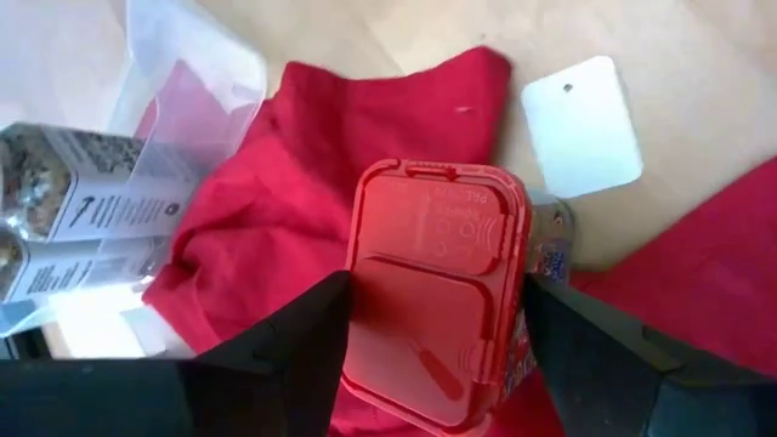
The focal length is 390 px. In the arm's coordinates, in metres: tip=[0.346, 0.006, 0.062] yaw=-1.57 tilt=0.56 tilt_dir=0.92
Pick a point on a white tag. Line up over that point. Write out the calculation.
White tag: pixel (584, 138)
Going straight down, the gripper lands at: (428, 291)
Gap right in the image ≈ 0.038 m
Gap up in the image ≈ 0.052 m
Image right, in the arm's axes = (cos(yaw), sin(yaw)) = (cos(-1.57), sin(-1.57)) = (0.001, -1.000)
Image up, in the arm's axes = (-sin(yaw), cos(yaw)) = (1.000, 0.001)
Move = gap right × image right + gap up × image up = 0.038 × (0.001, -1.000) + 0.052 × (1.000, 0.001) = (0.052, -0.038) m
New position = tip + move = (0.346, 0.006) + (0.052, -0.038) = (0.398, -0.032) m
Length of the move = √(0.052² + (-0.038)²) = 0.064 m
Lined up to begin with (within 0.02 m)? 0.064 ≥ 0.02, so no
